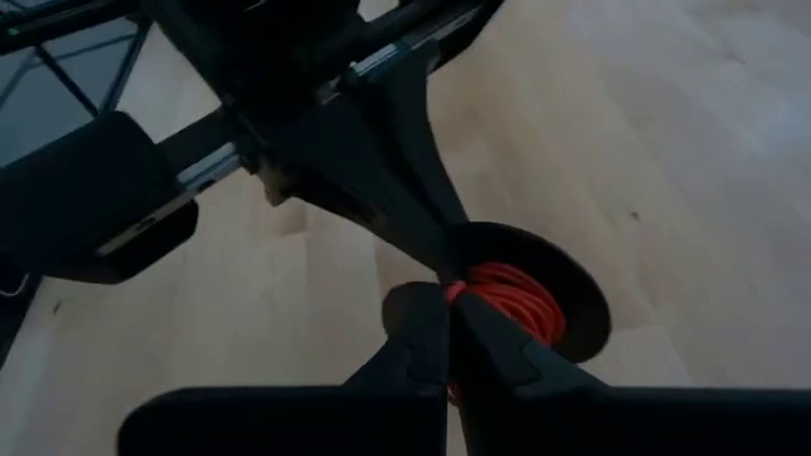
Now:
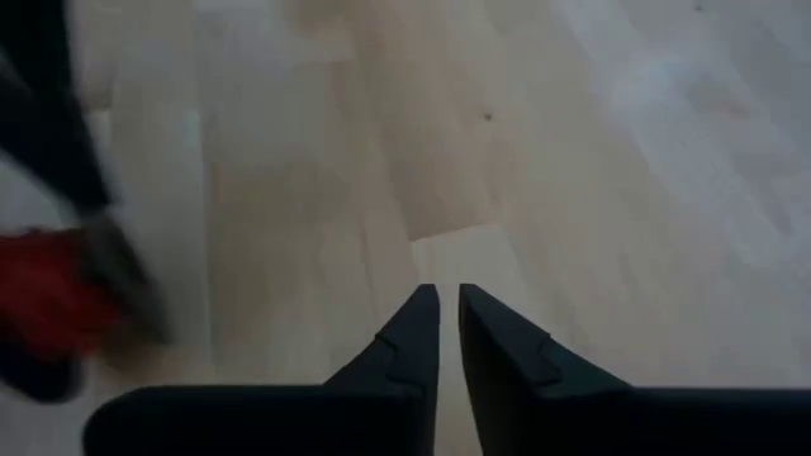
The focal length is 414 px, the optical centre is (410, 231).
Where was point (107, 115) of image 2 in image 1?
[301, 236]
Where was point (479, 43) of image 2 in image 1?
[614, 141]
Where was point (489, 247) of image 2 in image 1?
[655, 351]
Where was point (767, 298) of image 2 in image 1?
out of view
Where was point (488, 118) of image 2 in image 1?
[634, 216]
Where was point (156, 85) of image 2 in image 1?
[336, 210]
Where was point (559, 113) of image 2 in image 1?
[712, 203]
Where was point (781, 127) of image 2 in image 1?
out of view
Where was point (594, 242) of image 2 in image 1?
[781, 345]
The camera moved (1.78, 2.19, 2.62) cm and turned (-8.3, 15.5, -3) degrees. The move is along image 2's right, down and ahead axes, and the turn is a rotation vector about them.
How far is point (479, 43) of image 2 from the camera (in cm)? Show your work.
Same point in image 1: (614, 141)
Lens distortion: small
With the camera's turn undone = (614, 141) rotated by (8.3, -15.5, 3) degrees = (499, 94)
Parallax in y = 94 - 43 = 51 px
Pixels from centre = 94 - 231 = -137 px
Depth = (focal length * move down - pixels from centre * move ahead) / parallax = (414 * 2.19 - (-137) * 2.62) / 51 = (906.66 - (-358.94)) / 51 = 1265.6 / 51 = 24.8 cm
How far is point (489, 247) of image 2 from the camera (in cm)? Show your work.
Same point in image 1: (655, 351)
Lens distortion: small
With the camera's turn undone = (655, 351) rotated by (8.3, -15.5, 3) degrees = (513, 287)
Parallax in y = 287 - 247 = 40 px
Pixels from centre = 287 - 231 = 56 px
Depth = (focal length * move down - pixels from centre * move ahead) / parallax = (414 * 2.19 - 56 * 2.62) / 40 = (906.66 - 146.72) / 40 = 759.94 / 40 = 19.0 cm
